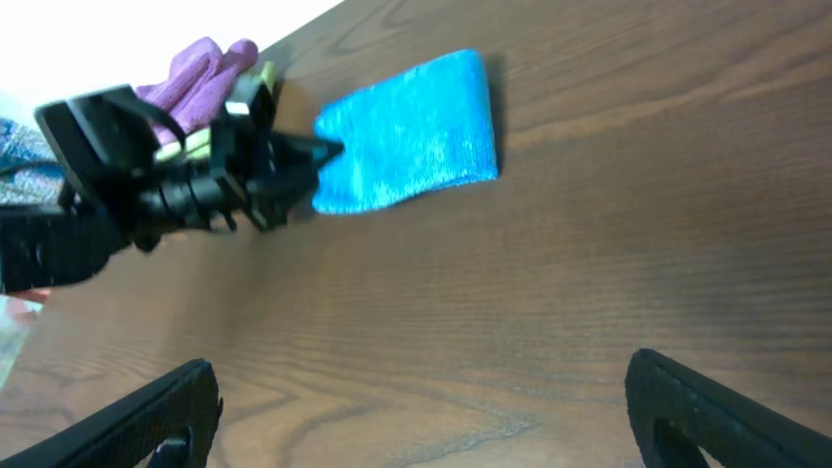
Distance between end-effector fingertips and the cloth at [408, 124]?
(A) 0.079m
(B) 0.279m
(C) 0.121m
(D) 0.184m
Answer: (B)
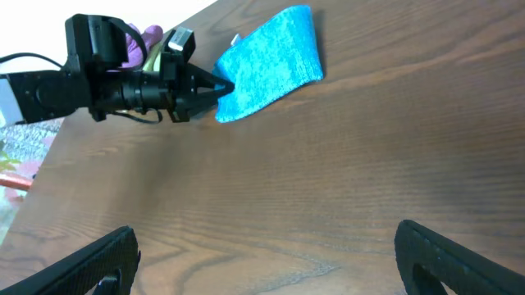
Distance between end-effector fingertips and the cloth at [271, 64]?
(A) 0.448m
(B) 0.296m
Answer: (B)
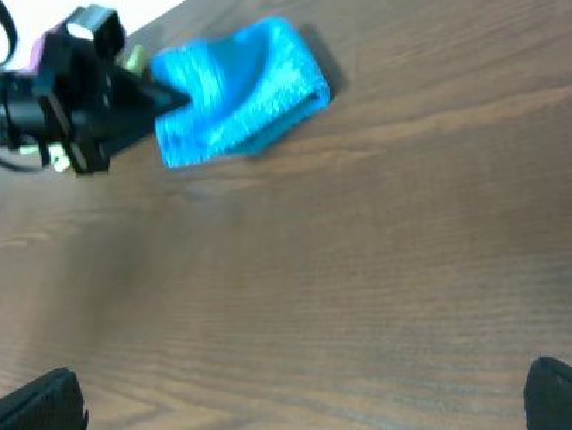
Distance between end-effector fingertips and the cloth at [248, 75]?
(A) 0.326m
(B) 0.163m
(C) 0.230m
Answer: (A)
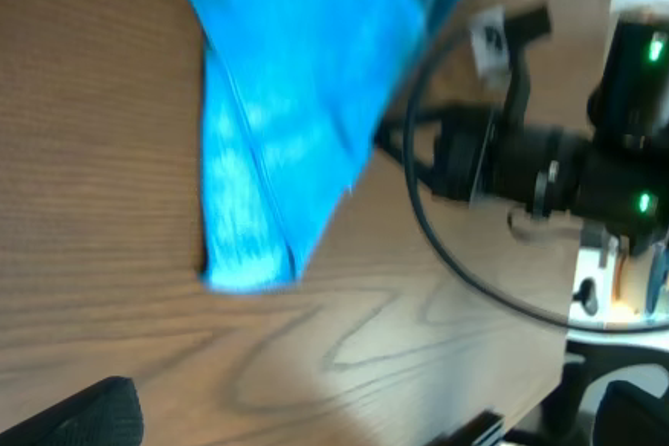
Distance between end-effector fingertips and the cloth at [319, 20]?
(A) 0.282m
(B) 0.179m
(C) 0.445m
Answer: (A)
